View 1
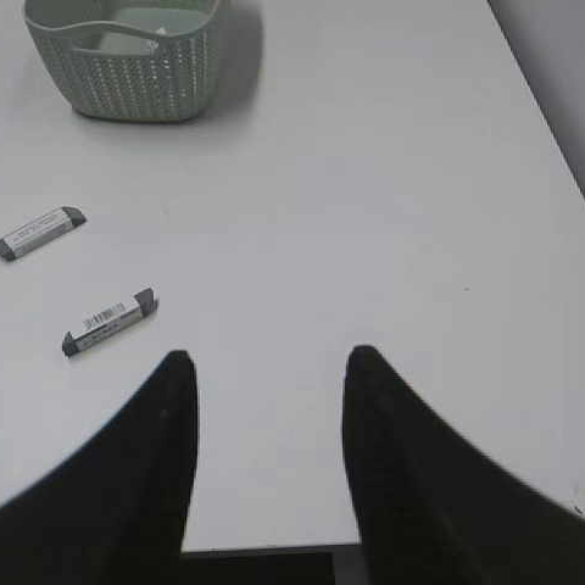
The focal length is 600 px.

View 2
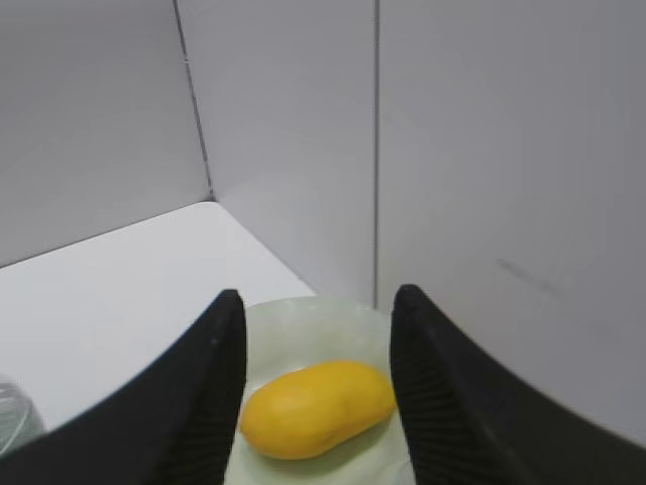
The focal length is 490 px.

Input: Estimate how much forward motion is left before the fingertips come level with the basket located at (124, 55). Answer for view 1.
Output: 37.0cm
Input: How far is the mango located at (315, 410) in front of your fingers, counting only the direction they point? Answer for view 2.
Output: 17.7cm
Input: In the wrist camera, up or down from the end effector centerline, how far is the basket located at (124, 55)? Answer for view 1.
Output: up by 3.4cm
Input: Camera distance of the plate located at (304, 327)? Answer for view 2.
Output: 46.6cm
